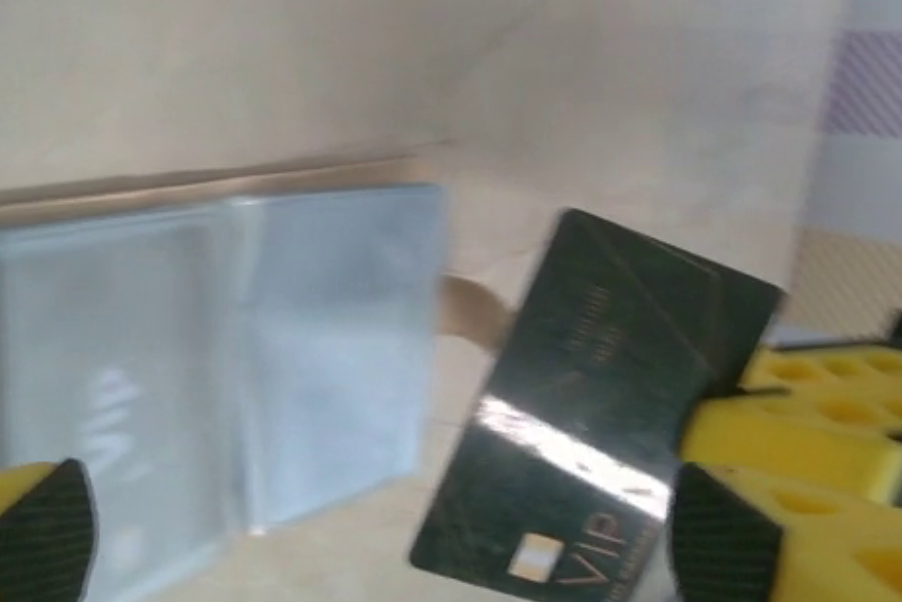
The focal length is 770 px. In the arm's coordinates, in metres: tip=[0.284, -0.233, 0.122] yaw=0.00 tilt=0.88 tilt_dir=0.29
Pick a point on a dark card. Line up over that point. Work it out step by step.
Dark card: at (634, 328)
Going straight down, the gripper lands at: (18, 323)
Offset right in the image ≈ 0.087 m
Offset up in the image ≈ -0.005 m
Image right, in the arm's axes = (cos(yaw), sin(yaw)) = (cos(0.00), sin(0.00)) = (1.000, 0.000)
Image up, in the arm's axes = (-sin(yaw), cos(yaw)) = (0.000, 1.000)
Move = offset right × image right + offset up × image up = 0.087 × (1.000, 0.000) + (-0.005) × (0.000, 1.000) = (0.087, -0.005) m
Goal = tip + move = (0.284, -0.233) + (0.087, -0.005) = (0.371, -0.238) m
Length of the move = √(0.087² + (-0.005)²) = 0.087 m
Already lined up (within 0.02 m)? 0.087 ≥ 0.02, so no
